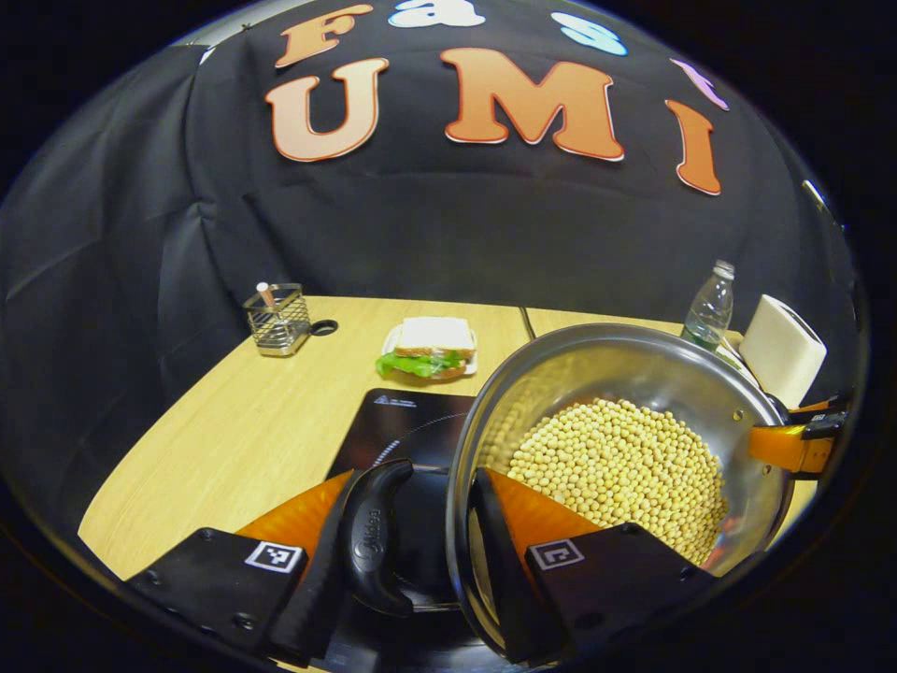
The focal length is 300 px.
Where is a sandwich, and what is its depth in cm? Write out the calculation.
Pixel: (434, 349)
Edge pixels: (392, 348), (475, 348)
Size in pixels = 475 − 392 = 83 px
Physical size ≈ 11.7 cm
Distance from the camera = focal length × physical size / size in pixels = 300 × 11.7 / 83 = 42.3 cm
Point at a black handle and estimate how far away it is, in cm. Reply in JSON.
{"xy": [367, 522], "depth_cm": 8.8}
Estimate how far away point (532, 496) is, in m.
0.097
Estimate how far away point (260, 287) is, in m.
0.398
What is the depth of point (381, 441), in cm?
27.3
